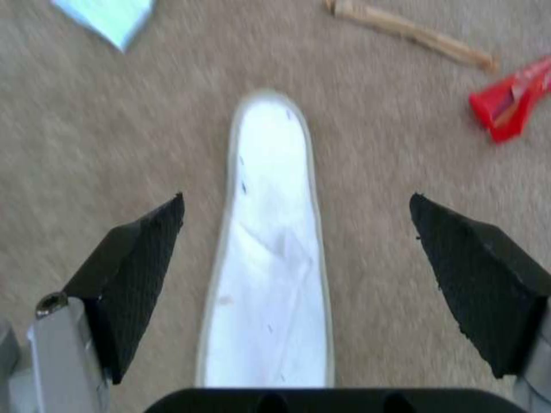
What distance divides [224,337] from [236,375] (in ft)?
0.073

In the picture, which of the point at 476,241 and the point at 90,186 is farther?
the point at 90,186

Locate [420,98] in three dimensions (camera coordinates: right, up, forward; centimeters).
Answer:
(18.4, 10.2, 35.8)

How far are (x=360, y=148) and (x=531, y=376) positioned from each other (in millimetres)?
258

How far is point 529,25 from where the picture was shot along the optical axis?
1.493 feet

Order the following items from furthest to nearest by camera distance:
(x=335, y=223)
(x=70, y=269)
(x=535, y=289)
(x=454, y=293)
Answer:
(x=335, y=223) > (x=70, y=269) > (x=454, y=293) > (x=535, y=289)

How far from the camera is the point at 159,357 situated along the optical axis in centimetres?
21.6

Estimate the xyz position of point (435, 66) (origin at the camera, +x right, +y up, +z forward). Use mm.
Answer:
(218, 142, 382)

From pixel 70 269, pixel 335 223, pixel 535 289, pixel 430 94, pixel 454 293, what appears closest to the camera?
pixel 535 289

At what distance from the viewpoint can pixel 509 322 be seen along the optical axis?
2.98 inches

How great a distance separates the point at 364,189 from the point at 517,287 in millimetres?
230

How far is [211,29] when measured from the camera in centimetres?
32.4

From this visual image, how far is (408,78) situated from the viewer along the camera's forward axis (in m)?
0.365

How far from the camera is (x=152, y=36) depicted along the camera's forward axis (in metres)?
0.304

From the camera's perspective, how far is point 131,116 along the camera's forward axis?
27.1cm

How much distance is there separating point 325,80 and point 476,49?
0.254 meters

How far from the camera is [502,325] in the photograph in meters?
0.078

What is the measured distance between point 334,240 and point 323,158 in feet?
0.229

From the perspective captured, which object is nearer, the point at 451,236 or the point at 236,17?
the point at 451,236

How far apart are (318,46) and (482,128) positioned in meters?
0.228

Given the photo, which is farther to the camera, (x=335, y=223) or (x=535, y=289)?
(x=335, y=223)

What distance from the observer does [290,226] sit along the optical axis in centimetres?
25.4

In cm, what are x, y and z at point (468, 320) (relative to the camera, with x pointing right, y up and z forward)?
(6.2, -2.8, 9.0)
